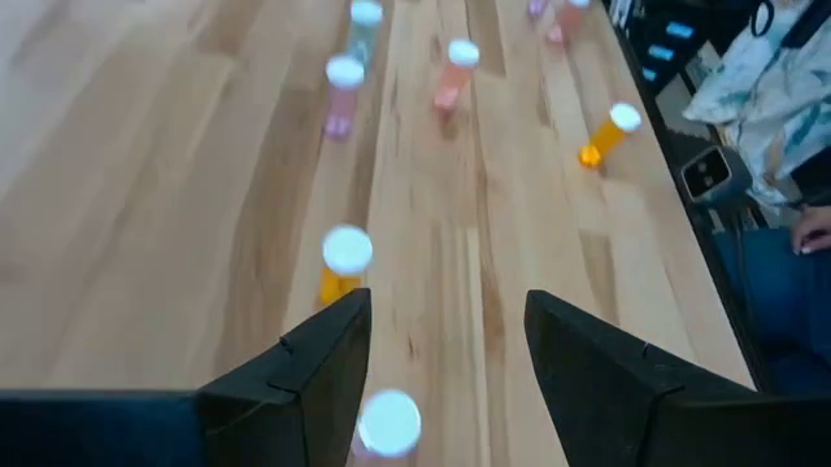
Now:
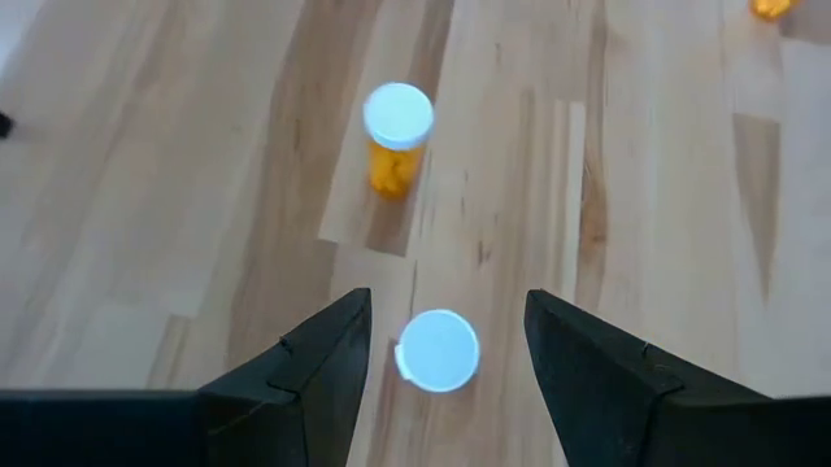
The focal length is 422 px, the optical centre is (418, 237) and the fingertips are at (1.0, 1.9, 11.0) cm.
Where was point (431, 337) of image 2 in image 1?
[387, 410]
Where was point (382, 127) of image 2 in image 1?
[336, 260]
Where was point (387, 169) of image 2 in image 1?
[335, 288]
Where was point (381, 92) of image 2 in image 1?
[334, 235]
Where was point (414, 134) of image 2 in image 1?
[358, 262]
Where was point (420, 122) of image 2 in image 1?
[362, 253]
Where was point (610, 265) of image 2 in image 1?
[509, 352]
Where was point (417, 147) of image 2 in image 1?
[359, 271]
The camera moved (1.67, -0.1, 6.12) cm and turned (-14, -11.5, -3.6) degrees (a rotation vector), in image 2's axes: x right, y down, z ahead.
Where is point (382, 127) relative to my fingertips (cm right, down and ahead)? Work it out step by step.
Match in image 1: (336, 260)
Lens distortion: small
Corrected for the turn = (336, 260) rotated by (14, 11.5, 3.6) degrees = (423, 154)
Disparity in x = 423 - 382 = 41 px
Pixels from centre = 423 - 418 = 5 px
Depth = (focal length * move right - pixels from centre * move ahead) / disparity = (422 * 1.67 - 5 * 6.12) / 41 = (704.74 - 30.6) / 41 = 674.14 / 41 = 16.4 cm
Right of the camera = (x - centre x) * depth / focal length = (382 - 418) * 16.4 / 422 = -1.4 cm
Down from the camera = (y - centre y) * depth / focal length = (127 - 237) * 16.4 / 422 = -4.3 cm
Offset = (right, down, depth) - fingertips = (-1.4, -4.3, 16.4) - (1.0, 1.9, 11.0) = (-2.4, -6.2, 5.4) cm
Between the fingers? no
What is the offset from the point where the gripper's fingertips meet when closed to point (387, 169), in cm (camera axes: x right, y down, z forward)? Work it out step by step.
Match in image 1: (335, 288)
Lens distortion: small
Corrected for the turn = (335, 288) rotated by (14, 11.5, 3.6) degrees = (421, 182)
Disparity in x = 421 - 387 = 34 px
Pixels from centre = 421 - 418 = 3 px
Depth = (focal length * move right - pixels from centre * move ahead) / disparity = (422 * 1.67 - 3 * 6.12) / 34 = (704.74 - 18.36) / 34 = 686.38 / 34 = 20.2 cm
Right of the camera = (x - centre x) * depth / focal length = (387 - 418) * 20.2 / 422 = -1.5 cm
Down from the camera = (y - centre y) * depth / focal length = (169 - 237) * 20.2 / 422 = -3.3 cm
Offset = (right, down, depth) - fingertips = (-1.5, -3.3, 20.2) - (1.0, 1.9, 11.0) = (-2.5, -5.2, 9.2) cm
Between the fingers? no
